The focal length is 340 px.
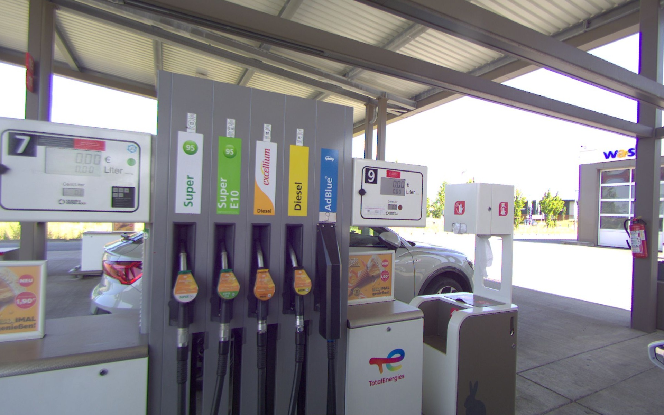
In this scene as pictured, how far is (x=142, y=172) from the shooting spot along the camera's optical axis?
4.59ft

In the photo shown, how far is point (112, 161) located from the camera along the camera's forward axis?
48.6 inches

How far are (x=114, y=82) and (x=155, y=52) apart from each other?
0.20 m

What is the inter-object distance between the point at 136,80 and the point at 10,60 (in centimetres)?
39

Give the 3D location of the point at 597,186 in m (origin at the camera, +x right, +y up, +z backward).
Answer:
(13.73, 1.18, -17.77)

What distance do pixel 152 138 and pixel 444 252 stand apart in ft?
11.7

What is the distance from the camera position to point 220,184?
4.98 ft

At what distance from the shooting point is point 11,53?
1.20m

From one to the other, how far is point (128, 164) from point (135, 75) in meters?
0.34

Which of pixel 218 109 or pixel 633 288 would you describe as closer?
pixel 218 109

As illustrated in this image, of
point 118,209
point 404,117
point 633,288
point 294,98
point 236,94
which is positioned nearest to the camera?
point 118,209

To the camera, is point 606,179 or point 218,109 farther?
point 606,179

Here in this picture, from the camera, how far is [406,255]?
3824mm

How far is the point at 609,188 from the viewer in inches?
722

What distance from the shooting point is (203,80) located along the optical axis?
1.49 m

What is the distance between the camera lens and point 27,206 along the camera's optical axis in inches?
44.1

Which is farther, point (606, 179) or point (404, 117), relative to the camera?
point (606, 179)

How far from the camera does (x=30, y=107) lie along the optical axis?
6.43 metres

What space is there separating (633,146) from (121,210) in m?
5.86

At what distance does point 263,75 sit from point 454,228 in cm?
173

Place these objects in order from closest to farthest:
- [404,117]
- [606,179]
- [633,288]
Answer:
[404,117], [633,288], [606,179]

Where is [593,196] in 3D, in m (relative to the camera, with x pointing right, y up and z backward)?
(12.42, 0.61, -16.35)

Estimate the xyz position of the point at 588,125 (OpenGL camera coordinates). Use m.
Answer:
(3.00, 0.97, -4.02)
